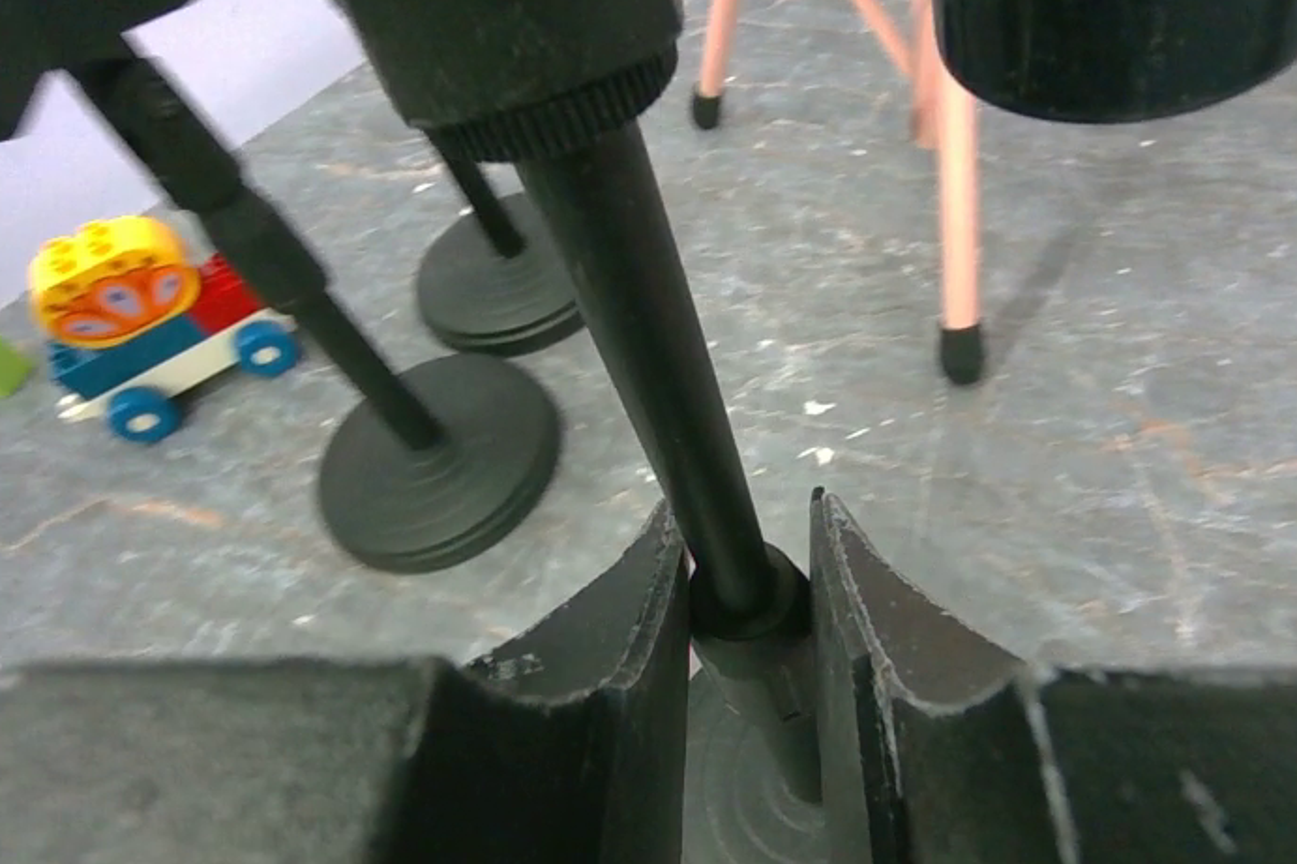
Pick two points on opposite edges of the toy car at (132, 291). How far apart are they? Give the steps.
Real span ≈ 8.5 cm
Edge pixels: (94, 221), (186, 389)
Span in the image = √((186 - 94)² + (389 - 221)²) = 192 px
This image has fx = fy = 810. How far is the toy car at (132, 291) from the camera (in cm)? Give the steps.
Distance = focal length · real span / span in the image = 810 · 8.5 / 192 = 35.9 cm
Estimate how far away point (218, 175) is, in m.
0.224
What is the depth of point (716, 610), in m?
0.124
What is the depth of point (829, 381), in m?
0.354
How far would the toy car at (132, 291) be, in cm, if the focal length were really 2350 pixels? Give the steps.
Distance = focal length · real span / span in the image = 2350 · 8.5 / 192 = 104.0 cm
